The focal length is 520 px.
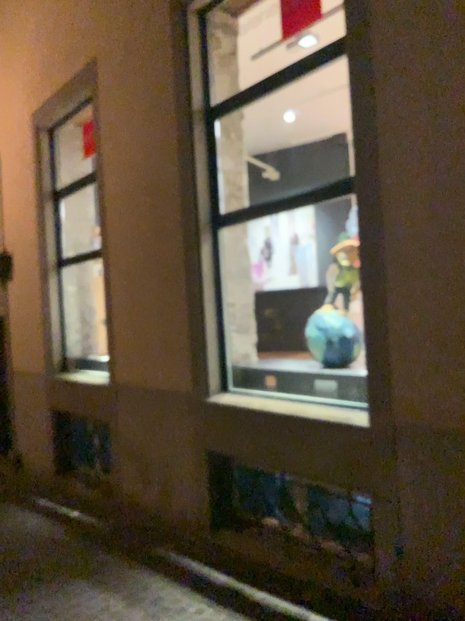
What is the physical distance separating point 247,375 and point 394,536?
1.71 m

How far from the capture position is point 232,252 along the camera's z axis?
4484mm

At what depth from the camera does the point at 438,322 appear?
2596mm

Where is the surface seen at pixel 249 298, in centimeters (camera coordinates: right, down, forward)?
(16, -5, 472)

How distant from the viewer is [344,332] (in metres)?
3.61

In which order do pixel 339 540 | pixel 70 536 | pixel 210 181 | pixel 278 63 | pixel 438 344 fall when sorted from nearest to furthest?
1. pixel 438 344
2. pixel 339 540
3. pixel 278 63
4. pixel 210 181
5. pixel 70 536

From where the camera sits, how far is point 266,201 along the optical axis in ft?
12.5

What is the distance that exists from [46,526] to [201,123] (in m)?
3.77

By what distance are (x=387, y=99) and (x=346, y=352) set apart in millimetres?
1646

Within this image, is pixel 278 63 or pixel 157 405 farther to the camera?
pixel 157 405

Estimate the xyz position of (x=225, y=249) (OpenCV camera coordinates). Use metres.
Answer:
(-0.05, -0.45, 4.38)

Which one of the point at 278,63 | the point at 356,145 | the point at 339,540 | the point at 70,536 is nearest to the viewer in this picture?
the point at 356,145

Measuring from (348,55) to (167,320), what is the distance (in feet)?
7.94

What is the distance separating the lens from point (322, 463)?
3.16 meters

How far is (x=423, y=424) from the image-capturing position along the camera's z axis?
266 cm

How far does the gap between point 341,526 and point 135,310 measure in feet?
8.41

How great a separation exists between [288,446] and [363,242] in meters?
1.39

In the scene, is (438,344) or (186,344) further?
(186,344)

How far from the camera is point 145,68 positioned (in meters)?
4.58

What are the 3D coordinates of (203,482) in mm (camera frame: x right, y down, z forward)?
(-218, 1391, 4086)

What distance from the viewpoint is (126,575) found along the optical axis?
3.69m

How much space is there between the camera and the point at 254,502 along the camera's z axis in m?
4.20

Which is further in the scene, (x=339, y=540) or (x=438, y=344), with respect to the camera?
(x=339, y=540)
